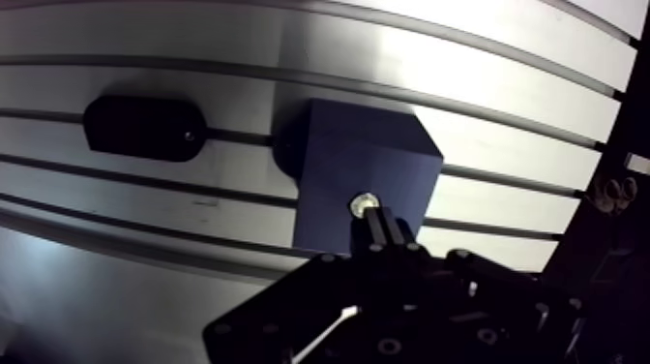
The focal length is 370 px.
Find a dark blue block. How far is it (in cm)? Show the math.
Location: (373, 154)
Edge pixels: (301, 173), (432, 188)
Size in pixels = √((432 − 301)² + (188 − 173)²) = 132 px
True size ≈ 7.4 cm
Distance from the camera = focal length × true size ÷ size in pixels = 370 × 7.4 ÷ 132 = 20.7 cm
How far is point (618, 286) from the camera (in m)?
1.698
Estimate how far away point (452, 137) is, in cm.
26.0
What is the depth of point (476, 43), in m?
0.230
